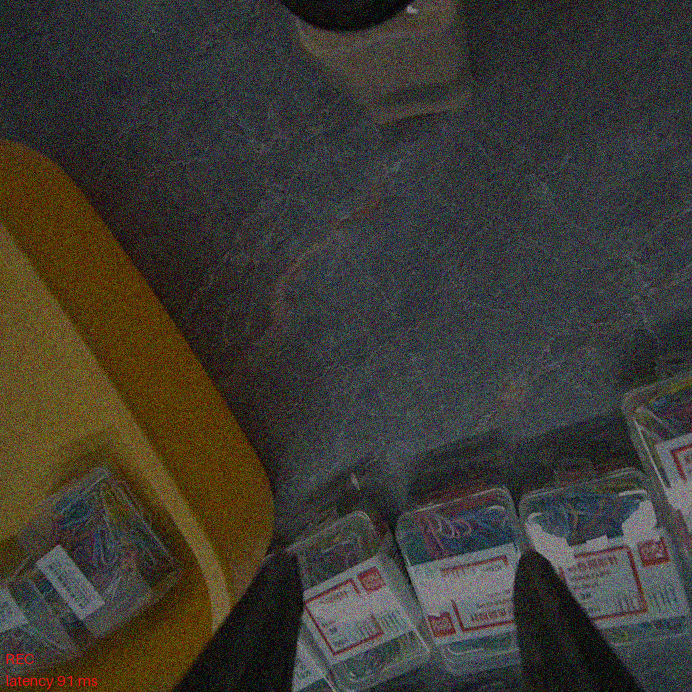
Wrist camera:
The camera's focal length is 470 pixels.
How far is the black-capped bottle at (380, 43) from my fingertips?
0.113 metres.
